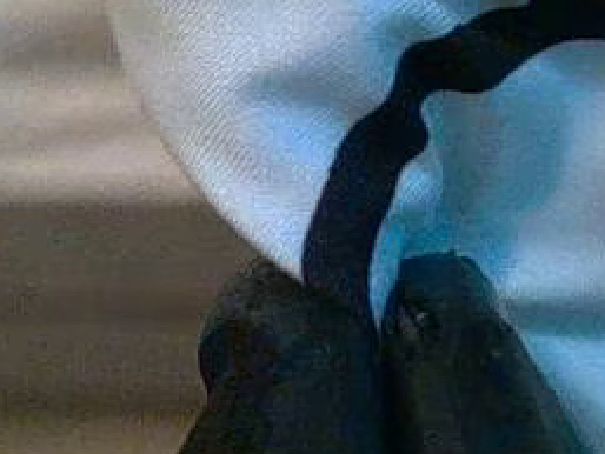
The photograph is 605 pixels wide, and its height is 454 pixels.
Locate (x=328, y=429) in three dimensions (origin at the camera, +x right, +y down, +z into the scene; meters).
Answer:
(0.002, 0.014, 0.067)

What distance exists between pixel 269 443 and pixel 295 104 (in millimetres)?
32

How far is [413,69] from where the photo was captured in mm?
87

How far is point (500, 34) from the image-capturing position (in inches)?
3.66

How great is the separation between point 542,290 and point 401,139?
2.5cm

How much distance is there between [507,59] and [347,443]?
4.5 cm

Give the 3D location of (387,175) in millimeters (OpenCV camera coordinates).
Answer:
(7, -5, 85)

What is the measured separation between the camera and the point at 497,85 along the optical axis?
94 mm

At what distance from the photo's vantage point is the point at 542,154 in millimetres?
98

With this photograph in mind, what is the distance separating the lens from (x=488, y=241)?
97mm

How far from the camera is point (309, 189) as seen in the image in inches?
3.31

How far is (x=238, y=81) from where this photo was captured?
84mm

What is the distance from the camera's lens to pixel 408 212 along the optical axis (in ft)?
0.282

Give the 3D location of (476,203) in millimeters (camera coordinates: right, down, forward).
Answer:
(17, -2, 96)

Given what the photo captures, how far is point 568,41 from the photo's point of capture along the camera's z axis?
0.096 m
